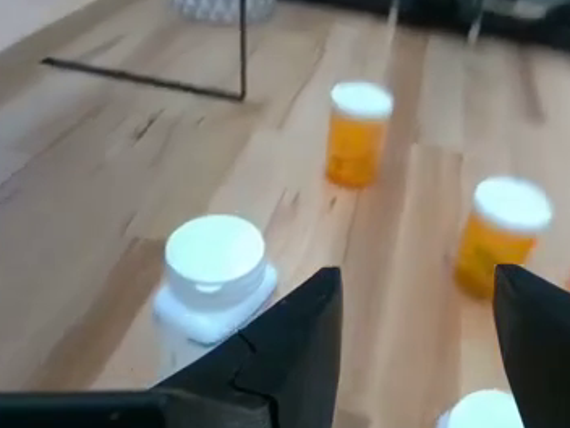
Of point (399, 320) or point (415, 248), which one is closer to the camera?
point (399, 320)

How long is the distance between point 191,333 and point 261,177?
0.198m

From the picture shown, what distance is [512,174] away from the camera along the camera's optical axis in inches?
16.50

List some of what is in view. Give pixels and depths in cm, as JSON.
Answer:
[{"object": "white bottles", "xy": [216, 282], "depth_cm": 20.6}]

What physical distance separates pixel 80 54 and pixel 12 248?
0.856ft

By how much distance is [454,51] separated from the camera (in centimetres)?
60.7

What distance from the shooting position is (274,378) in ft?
0.208

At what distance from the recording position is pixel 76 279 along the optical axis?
32.0 centimetres

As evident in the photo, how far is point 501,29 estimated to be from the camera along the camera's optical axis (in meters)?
0.649

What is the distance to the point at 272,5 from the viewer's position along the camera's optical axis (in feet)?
2.121

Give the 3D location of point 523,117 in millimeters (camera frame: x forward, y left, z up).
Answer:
(495, -240, 97)

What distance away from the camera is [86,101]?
467 millimetres

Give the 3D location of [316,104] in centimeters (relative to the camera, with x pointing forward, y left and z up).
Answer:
(48.8, -3.1, 10.2)

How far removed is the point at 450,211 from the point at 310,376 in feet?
1.072

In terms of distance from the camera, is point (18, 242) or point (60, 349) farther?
point (18, 242)

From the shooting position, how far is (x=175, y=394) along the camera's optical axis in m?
0.039

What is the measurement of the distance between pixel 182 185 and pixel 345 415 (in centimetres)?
20.3
